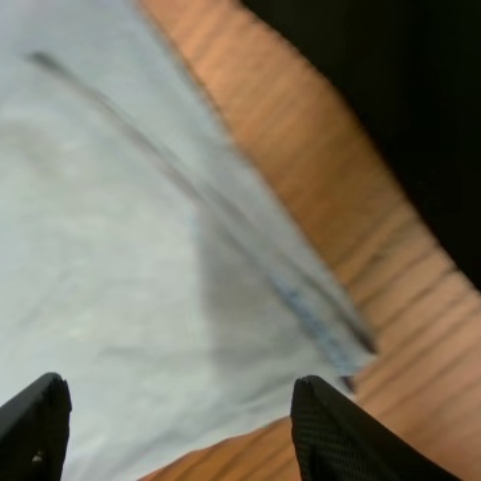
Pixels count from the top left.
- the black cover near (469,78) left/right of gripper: Right
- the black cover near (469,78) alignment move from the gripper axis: Right 9.1 centimetres and up 6.1 centimetres
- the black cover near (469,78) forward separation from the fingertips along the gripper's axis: 7.2 centimetres
